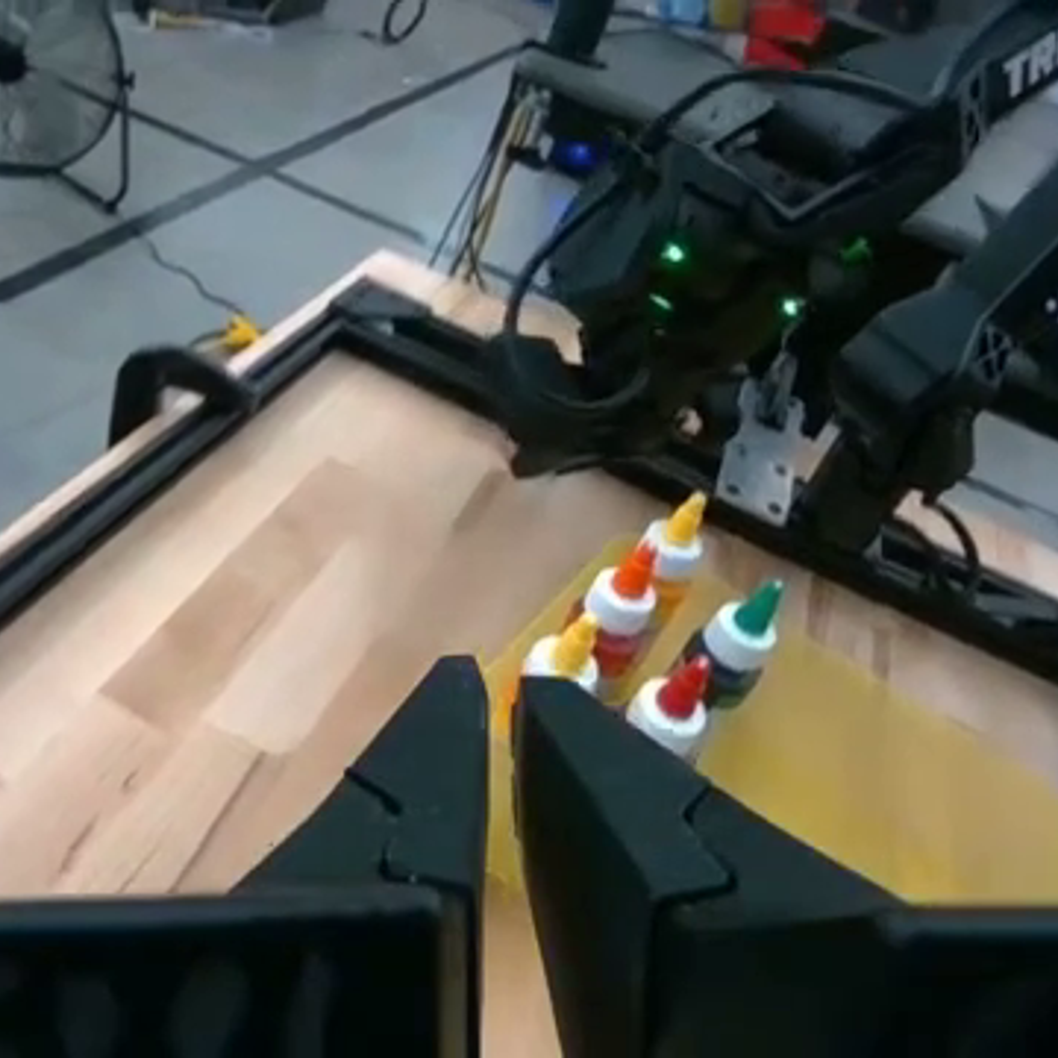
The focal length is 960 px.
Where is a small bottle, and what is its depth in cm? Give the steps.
Location: (680, 709)
Opposite edges: (649, 678), (708, 718)
Apparent size = √((708 − 649)² + (718 − 678)²) = 71 px
True size ≈ 2.6 cm
Distance = focal length × true size ÷ apparent size = 960 × 2.6 ÷ 71 = 35.2 cm
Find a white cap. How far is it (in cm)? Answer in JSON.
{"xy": [621, 612], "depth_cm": 39.7}
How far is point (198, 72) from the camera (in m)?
3.491
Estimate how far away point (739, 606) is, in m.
0.410
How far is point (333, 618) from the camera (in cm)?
48.1
